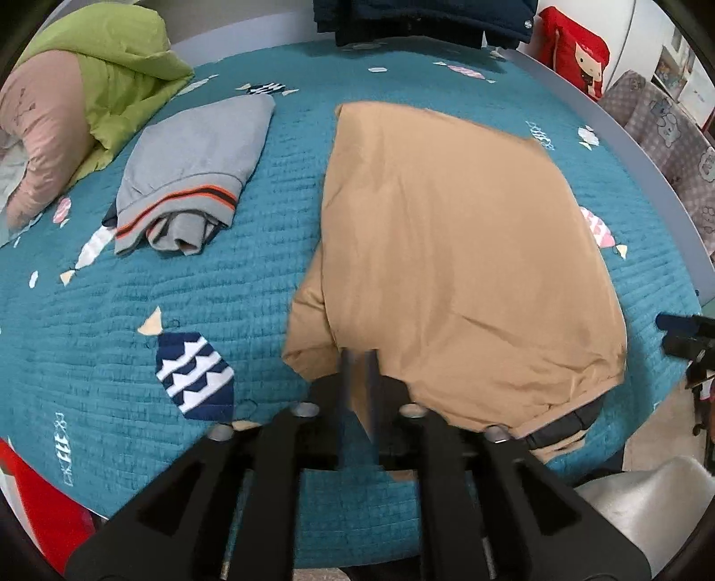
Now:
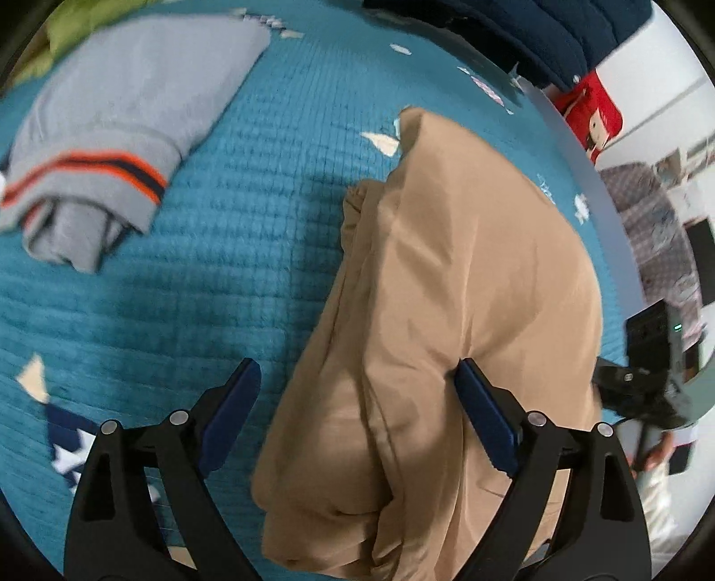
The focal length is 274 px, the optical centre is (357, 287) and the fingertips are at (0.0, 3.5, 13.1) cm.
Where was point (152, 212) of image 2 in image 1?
[231, 215]
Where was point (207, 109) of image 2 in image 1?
[249, 154]
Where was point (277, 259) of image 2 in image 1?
[310, 219]
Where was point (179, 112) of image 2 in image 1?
[232, 159]
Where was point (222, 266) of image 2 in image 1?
[278, 230]
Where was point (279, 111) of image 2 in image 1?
[296, 144]
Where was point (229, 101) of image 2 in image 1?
[262, 148]
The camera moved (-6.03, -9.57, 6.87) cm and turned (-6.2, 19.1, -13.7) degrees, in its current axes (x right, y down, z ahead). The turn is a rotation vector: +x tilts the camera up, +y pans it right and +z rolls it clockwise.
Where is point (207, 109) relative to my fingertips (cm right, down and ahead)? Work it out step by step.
Same point in image 1: (249, 154)
Lens distortion: large, but it mostly cancels out here
Without the rotation = (249, 154) rotated by (6.2, -19.1, 13.7) degrees = (162, 40)
Shift in y = 40 - 109 = -69 px
Pixels from centre = 40 - 287 = -247 px
Depth = (focal length · move down - pixels from centre · move ahead) / shift = (274 · (-9.57) - (-247) · 6.87) / (-69) = (-2622.18 - (-1696.89)) / (-69) = -925.29 / (-69) = 13.4 cm
Right of the camera ≈ -10.1 cm
Down from the camera ≈ -12.0 cm
From the fingertips = (right, down, depth) - fingertips = (-10.1, -12.0, 13.4) - (0.0, 3.5, 13.1) = (-10.1, -15.5, 0.3) cm
Would closing now pinch that exact spot? no
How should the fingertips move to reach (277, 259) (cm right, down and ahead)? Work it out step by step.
Same point in image 1: (310, 219)
Lens distortion: small
Without the rotation = (310, 219) rotated by (6.2, -19.1, 13.7) degrees = (228, 154)
Shift in y = 154 - 259 = -105 px
Pixels from centre = 154 - 287 = -133 px
Depth = (focal length · move down - pixels from centre · move ahead) / shift = (274 · (-9.57) - (-133) · 6.87) / (-105) = (-2622.18 - (-913.71)) / (-105) = -1708.47 / (-105) = 16.3 cm
Right of the camera ≈ -5.0 cm
Down from the camera ≈ -1.7 cm
From the fingertips = (right, down, depth) - fingertips = (-5.0, -1.7, 16.3) - (0.0, 3.5, 13.1) = (-5.0, -5.2, 3.2) cm
Would closing now pinch that exact spot? no
